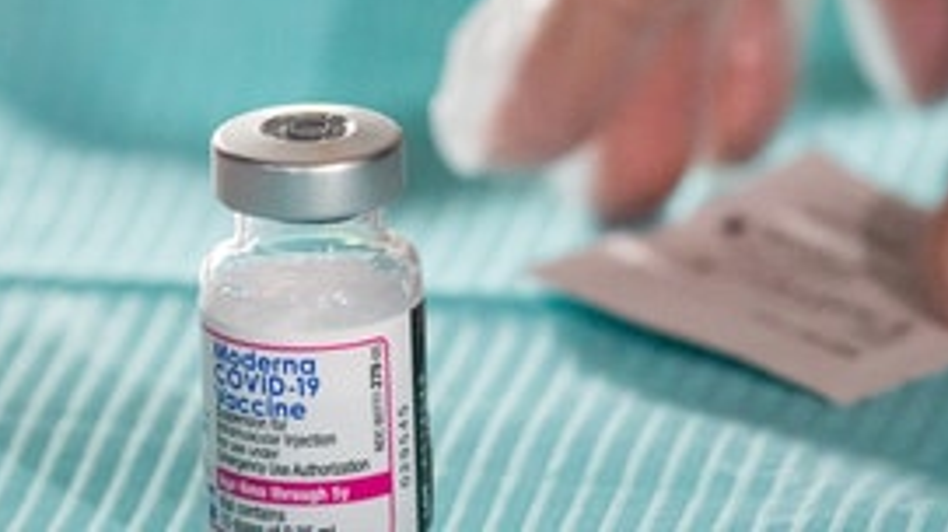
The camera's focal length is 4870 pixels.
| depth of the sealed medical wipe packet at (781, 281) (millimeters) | 590 |
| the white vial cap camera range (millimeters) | 490 |
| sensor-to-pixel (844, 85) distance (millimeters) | 668 |
